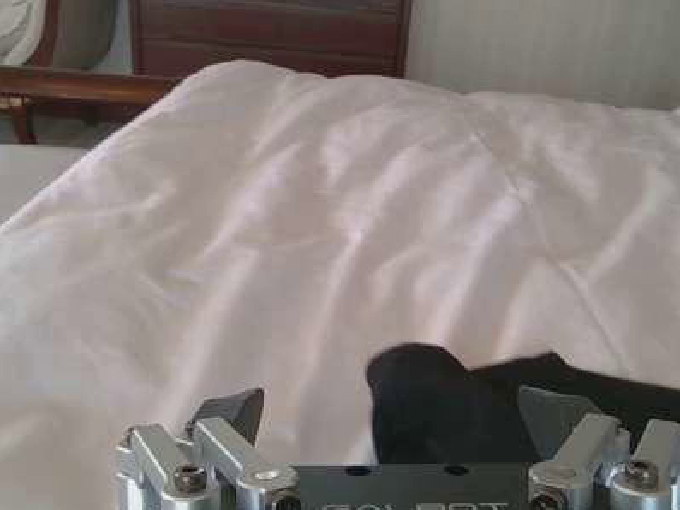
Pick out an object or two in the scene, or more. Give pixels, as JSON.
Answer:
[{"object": "bunched black sleeve", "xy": [432, 399]}]

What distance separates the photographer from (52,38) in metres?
2.567

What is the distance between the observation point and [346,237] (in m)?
0.607

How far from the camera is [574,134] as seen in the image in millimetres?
1045

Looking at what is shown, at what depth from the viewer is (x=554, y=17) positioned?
3.273 m

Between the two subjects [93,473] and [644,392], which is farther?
[644,392]

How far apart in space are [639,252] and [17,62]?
2602 millimetres

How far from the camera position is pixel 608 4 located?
3.249m

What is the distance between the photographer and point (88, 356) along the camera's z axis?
1.276 ft

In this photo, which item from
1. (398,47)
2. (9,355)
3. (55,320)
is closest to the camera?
(9,355)

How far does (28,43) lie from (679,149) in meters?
2.387

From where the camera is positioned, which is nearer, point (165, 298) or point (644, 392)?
point (644, 392)

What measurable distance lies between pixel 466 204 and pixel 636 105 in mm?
3157

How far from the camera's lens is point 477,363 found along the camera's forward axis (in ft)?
1.423

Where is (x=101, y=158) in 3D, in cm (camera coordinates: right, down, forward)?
(-24.8, -10.1, 71.0)

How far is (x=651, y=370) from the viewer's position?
1.446 feet

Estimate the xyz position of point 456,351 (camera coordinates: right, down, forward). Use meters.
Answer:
(0.077, 0.064, 0.447)

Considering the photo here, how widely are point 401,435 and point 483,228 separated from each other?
0.345 metres
